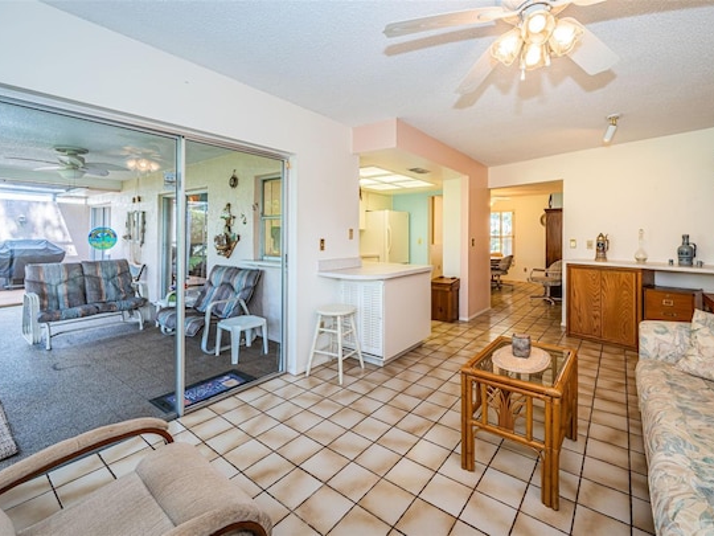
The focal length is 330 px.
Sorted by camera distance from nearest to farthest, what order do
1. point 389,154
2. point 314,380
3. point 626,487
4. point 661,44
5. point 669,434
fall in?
point 669,434 < point 626,487 < point 661,44 < point 314,380 < point 389,154

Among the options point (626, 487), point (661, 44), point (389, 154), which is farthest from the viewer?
point (389, 154)

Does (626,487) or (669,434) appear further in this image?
(626,487)

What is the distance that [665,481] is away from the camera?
3.79 ft

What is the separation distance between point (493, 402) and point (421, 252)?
6297mm

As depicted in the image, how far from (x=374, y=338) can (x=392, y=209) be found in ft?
18.3

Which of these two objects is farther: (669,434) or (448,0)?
(448,0)

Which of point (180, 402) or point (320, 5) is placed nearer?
point (320, 5)

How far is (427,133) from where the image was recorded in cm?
386

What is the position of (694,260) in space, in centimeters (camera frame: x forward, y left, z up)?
(369, -398, 9)

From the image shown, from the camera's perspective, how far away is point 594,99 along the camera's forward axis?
112 inches

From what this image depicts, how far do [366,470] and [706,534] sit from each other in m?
1.41

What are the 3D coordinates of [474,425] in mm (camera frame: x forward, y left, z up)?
(1803, -651, -871)

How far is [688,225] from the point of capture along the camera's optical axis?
12.2 feet

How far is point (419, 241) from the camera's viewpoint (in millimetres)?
8037

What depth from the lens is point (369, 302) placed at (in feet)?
11.1

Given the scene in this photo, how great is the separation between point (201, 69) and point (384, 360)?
289 centimetres

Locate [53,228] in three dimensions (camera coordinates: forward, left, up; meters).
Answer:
(2.30, 1.99, 0.26)

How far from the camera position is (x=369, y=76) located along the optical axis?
2.54 meters

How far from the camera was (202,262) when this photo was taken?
9.91 feet

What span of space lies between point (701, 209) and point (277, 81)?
189 inches

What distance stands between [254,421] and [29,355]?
1.87 meters

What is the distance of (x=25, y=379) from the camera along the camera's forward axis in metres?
2.73
